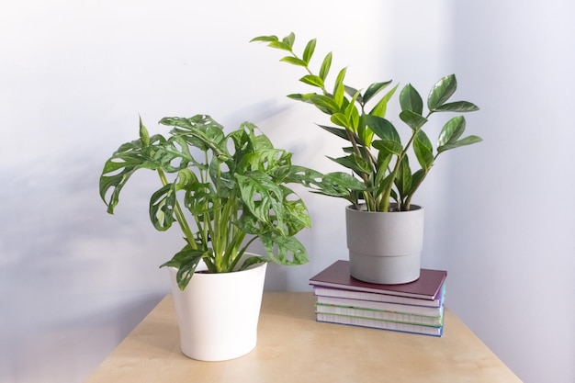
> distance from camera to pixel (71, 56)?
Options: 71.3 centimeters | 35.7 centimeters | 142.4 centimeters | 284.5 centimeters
142.4 centimeters
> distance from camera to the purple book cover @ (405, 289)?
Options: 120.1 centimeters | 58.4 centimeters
120.1 centimeters
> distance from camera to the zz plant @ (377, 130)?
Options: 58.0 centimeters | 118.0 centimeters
118.0 centimeters
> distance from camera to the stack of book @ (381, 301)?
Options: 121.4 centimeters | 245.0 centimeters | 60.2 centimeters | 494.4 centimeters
121.4 centimeters
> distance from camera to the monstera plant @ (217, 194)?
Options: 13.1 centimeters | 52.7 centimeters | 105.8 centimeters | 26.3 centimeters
105.8 centimeters
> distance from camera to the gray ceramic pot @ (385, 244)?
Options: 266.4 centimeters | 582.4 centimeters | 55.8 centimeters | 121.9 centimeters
121.9 centimeters
